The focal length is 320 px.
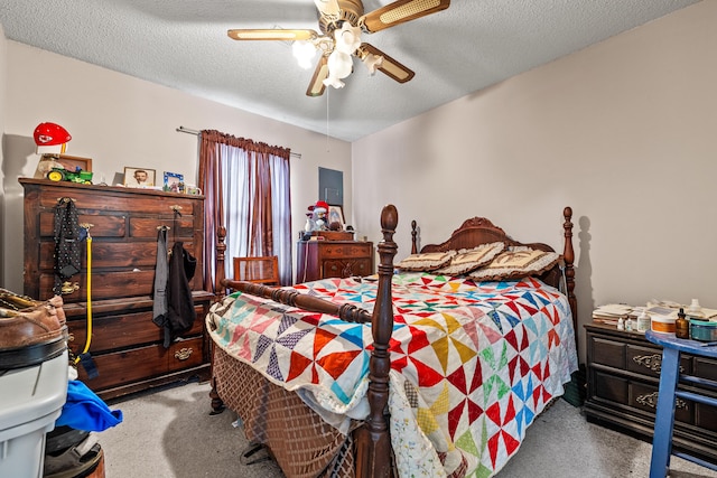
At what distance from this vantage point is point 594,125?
2.53 m

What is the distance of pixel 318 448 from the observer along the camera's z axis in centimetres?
120

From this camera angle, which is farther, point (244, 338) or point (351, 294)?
point (351, 294)

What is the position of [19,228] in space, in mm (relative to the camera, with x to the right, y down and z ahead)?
(-2625, -78, 2490)

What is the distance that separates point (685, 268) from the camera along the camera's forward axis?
83.4 inches

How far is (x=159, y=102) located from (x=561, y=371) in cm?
407

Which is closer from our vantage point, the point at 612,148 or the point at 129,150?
the point at 612,148

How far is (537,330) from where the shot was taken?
1.91 m

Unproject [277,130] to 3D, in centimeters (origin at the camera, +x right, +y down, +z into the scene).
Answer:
(-100, -133, 394)

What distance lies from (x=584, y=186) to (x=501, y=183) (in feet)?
2.24

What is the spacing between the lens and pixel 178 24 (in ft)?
7.39

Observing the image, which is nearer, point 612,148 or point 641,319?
point 641,319

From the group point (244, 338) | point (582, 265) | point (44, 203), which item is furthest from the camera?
point (582, 265)

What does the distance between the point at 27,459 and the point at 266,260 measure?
10.4 feet

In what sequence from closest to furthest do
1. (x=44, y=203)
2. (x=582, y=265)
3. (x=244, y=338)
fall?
(x=244, y=338) → (x=44, y=203) → (x=582, y=265)

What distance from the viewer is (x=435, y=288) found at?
2547 millimetres

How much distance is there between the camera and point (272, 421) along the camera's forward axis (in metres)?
1.45

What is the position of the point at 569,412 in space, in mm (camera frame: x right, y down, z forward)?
(1452, 1194, 2211)

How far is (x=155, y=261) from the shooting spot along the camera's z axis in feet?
8.62

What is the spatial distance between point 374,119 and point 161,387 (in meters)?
3.46

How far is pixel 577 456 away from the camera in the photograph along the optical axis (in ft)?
5.71

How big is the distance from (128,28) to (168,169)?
47.6 inches

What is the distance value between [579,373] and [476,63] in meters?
2.64
